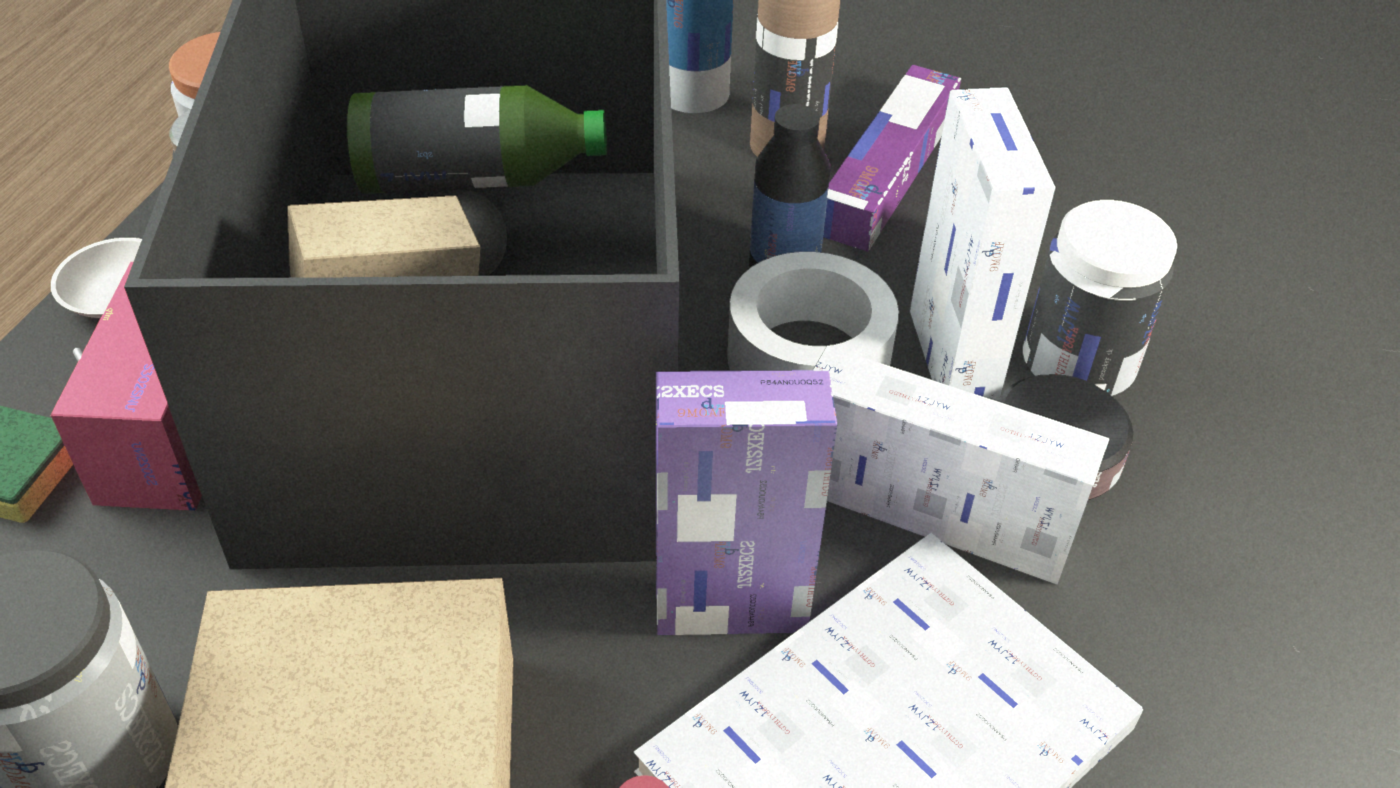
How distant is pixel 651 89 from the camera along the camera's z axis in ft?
3.310

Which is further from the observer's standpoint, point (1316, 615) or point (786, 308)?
point (786, 308)

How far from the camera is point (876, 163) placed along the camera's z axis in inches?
40.18

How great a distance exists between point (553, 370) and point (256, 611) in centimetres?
19.2

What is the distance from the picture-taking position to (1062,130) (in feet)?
3.681

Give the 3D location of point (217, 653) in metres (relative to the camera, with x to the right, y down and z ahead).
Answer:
(-0.236, 0.127, 0.666)

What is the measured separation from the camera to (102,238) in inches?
92.38

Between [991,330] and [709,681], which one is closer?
[709,681]

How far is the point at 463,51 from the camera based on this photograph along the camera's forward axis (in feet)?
3.213

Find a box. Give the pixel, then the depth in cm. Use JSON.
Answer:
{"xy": [979, 241], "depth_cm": 79.3}

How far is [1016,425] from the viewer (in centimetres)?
76.3

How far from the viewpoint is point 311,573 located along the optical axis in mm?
795

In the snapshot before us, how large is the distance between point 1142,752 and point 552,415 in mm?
362

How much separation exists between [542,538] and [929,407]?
0.234m

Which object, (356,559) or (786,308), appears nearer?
(356,559)

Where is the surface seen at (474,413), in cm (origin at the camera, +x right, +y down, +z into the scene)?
(-11.7, 1.0, 70.8)

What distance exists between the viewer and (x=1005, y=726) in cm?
71.1

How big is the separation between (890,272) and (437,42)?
36.5 centimetres
